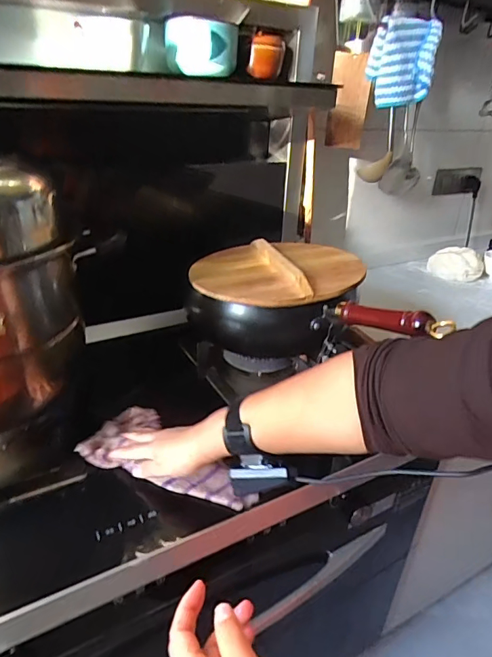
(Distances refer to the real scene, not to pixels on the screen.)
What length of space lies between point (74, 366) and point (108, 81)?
0.443 meters

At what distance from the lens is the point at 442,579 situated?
128.5 cm

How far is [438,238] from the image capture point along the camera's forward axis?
1390 millimetres

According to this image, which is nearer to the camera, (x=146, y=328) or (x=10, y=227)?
(x=10, y=227)

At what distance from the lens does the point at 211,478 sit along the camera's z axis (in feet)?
1.891

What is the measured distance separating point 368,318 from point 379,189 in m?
0.701

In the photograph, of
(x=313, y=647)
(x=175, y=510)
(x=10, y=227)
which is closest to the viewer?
(x=10, y=227)

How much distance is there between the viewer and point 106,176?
113.7 centimetres

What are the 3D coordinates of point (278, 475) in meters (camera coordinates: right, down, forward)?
(0.035, 0.158, 0.474)

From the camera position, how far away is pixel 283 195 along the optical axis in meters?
1.006

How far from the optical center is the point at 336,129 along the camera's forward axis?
1.059 meters

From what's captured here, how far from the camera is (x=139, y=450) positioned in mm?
570

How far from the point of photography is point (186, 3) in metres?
0.853

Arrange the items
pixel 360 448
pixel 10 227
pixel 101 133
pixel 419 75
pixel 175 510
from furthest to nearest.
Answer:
pixel 101 133, pixel 419 75, pixel 175 510, pixel 10 227, pixel 360 448

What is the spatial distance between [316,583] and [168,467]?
35.3 cm

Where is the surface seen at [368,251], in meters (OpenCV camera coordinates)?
(0.360, -0.226, 1.296)

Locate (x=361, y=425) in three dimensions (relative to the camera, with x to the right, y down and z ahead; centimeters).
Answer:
(10.6, 8.9, 40.6)

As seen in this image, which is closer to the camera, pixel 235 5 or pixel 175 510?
pixel 175 510

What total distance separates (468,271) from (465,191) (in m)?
0.351

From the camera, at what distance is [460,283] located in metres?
1.232

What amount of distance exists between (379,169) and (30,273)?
0.873 metres

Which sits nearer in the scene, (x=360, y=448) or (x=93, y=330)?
(x=360, y=448)

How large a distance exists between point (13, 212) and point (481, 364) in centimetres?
47.5
